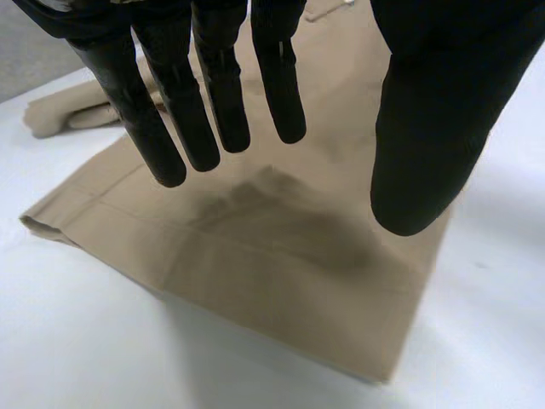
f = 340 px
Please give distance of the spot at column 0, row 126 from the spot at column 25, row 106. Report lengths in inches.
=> 2.5
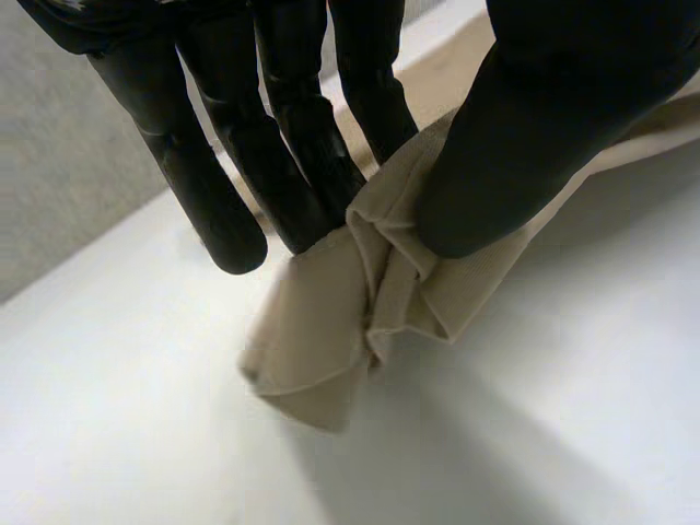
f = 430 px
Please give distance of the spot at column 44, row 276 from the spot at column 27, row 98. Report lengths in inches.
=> 9.6
